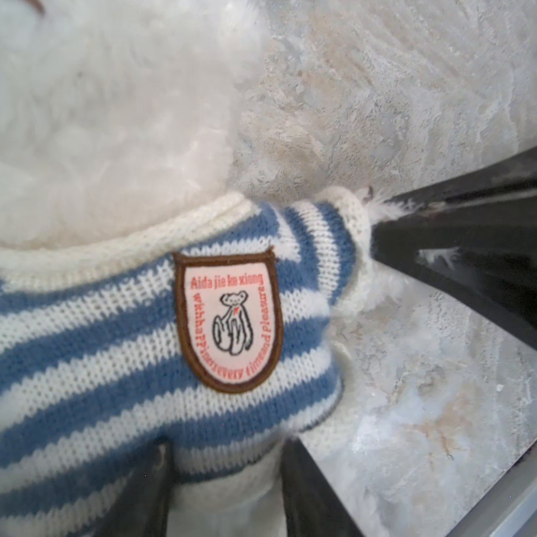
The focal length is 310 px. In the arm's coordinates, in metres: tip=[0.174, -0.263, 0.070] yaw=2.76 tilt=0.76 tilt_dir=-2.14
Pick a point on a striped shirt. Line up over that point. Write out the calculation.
Striped shirt: at (83, 355)
Where the gripper would land: (222, 456)
Gap right in the picture ~ -0.038 m
Gap up in the picture ~ 0.028 m
Picture right, in the arm's axes = (cos(yaw), sin(yaw)) = (cos(2.76), sin(2.76)) = (-0.928, 0.372)
Picture up, in the arm's axes = (-sin(yaw), cos(yaw)) = (-0.372, -0.928)
Move = gap right * picture right + gap up * picture up = -0.038 * (-0.928, 0.372) + 0.028 * (-0.372, -0.928) = (0.025, -0.040) m
New position = tip + move = (0.174, -0.263) + (0.025, -0.040) = (0.199, -0.303) m
Length of the move = sqrt(0.025**2 + (-0.040)**2) = 0.047 m
Lined up to begin with (within 0.02 m)? 0.047 >= 0.02, so no
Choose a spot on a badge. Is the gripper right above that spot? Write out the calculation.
Badge: at (230, 321)
Where the gripper would land: (222, 456)
Gap right in the picture ~ -0.001 m
Gap up in the picture ~ 0.035 m
Picture right, in the arm's axes = (cos(yaw), sin(yaw)) = (cos(2.76), sin(2.76)) = (-0.928, 0.372)
Picture up, in the arm's axes = (-sin(yaw), cos(yaw)) = (-0.372, -0.928)
Move = gap right * picture right + gap up * picture up = -0.001 * (-0.928, 0.372) + 0.035 * (-0.372, -0.928) = (-0.012, -0.033) m
New position = tip + move = (0.174, -0.263) + (-0.012, -0.033) = (0.162, -0.296) m
Length of the move = sqrt((-0.012)**2 + (-0.033)**2) = 0.035 m
Lined up (within 0.02 m)? 0.035 >= 0.02, so no
